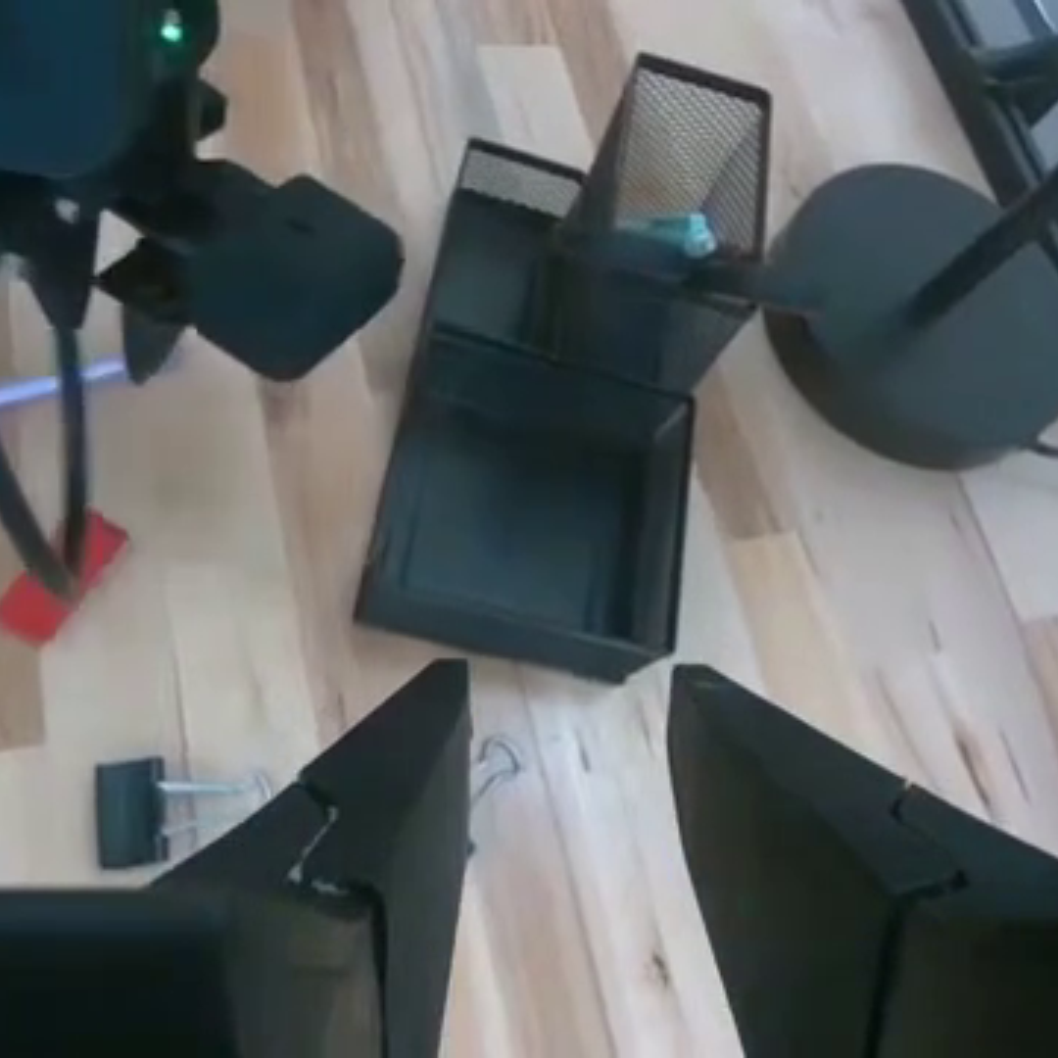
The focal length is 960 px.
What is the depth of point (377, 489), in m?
0.37
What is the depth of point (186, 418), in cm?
36.2
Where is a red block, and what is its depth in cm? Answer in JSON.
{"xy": [30, 615], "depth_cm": 32.0}
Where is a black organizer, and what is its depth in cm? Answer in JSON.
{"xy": [580, 327], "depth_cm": 34.2}
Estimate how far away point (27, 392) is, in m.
0.35
